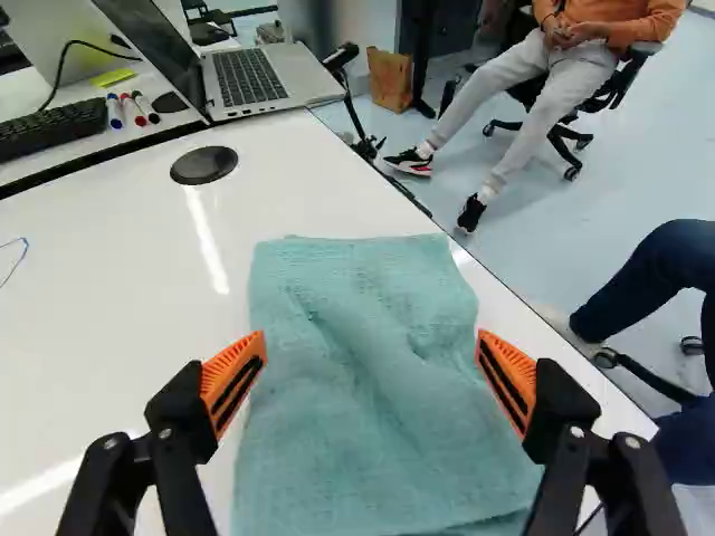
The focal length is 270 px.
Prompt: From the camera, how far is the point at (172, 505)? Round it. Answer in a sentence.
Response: It's roughly 3 inches from the lens.

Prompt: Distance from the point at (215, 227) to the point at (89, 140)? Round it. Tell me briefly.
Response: ~13 inches

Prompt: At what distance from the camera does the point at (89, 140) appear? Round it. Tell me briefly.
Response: Somewhere near 16 inches.

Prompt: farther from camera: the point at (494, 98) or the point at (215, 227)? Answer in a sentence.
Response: My answer is the point at (494, 98).

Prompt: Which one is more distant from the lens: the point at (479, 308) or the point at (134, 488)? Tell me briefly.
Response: Farther: the point at (479, 308)

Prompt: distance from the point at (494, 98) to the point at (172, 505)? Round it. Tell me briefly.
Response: ~112 inches

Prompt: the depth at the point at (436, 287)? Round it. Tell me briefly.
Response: Maybe 9 inches.

